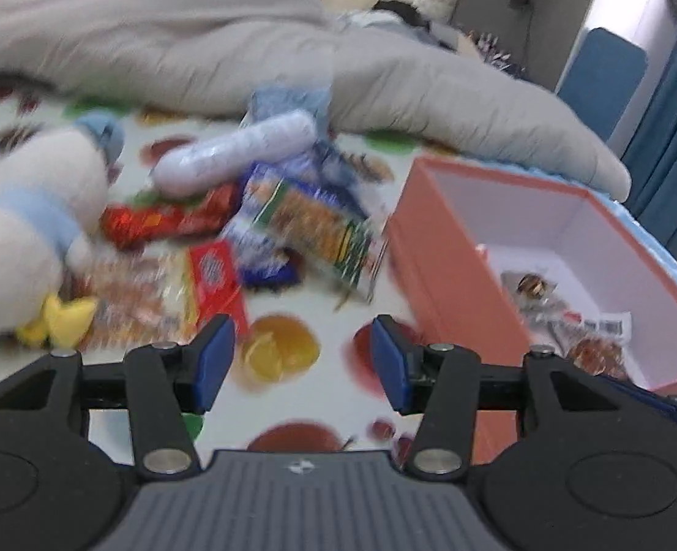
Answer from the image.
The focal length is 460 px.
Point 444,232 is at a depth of 0.447 meters.
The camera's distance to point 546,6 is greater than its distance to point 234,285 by 1.357 meters.
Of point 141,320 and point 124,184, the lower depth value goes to point 141,320.
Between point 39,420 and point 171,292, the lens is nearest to point 39,420.
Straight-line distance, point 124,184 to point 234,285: 0.220 meters.
